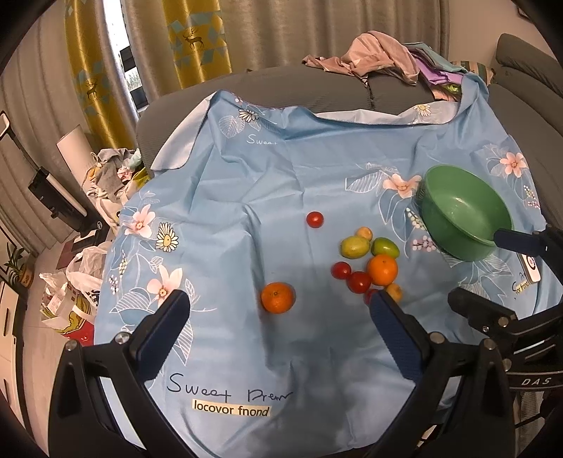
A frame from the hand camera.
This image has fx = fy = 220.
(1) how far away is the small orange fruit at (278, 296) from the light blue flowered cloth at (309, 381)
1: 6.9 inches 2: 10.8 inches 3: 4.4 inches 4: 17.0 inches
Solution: 3: 4.4 inches
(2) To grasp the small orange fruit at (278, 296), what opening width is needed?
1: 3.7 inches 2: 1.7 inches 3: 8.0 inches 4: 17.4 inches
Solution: 2: 1.7 inches
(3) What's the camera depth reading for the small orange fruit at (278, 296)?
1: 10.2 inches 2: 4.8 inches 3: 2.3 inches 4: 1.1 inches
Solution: 1: 10.2 inches
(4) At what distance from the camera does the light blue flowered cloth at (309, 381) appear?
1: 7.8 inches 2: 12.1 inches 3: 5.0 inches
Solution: 1: 7.8 inches
